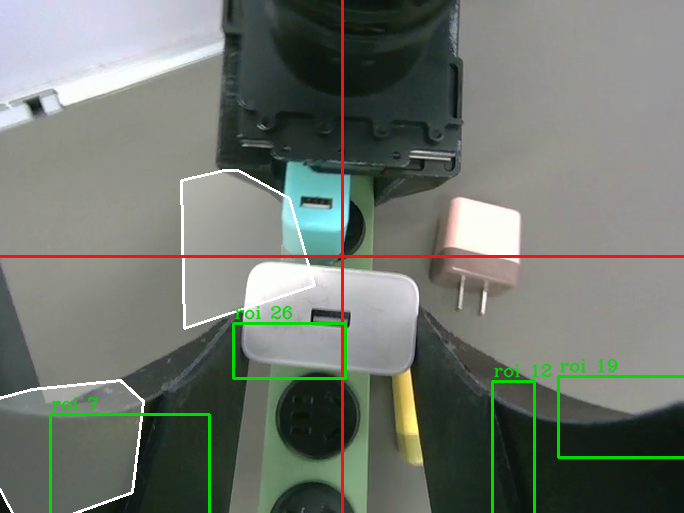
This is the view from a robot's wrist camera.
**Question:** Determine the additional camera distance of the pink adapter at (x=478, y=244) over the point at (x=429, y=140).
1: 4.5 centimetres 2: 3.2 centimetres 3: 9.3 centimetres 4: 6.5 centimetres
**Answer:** 4

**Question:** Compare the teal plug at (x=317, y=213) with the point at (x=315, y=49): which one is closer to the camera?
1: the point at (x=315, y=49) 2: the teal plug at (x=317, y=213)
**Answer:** 1

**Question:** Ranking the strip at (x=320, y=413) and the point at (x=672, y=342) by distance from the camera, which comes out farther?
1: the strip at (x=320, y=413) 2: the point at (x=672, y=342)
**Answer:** 2

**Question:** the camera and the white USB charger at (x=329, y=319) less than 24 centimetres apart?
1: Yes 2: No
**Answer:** 1

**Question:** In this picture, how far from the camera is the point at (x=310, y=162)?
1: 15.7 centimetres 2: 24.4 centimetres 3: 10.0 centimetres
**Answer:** 1

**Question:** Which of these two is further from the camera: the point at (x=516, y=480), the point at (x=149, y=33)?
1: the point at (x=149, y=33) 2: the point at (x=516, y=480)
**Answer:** 1

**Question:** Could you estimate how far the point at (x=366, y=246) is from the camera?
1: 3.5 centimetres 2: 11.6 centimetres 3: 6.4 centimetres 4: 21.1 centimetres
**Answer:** 4

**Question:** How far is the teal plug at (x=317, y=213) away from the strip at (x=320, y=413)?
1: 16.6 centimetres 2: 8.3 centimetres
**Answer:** 2

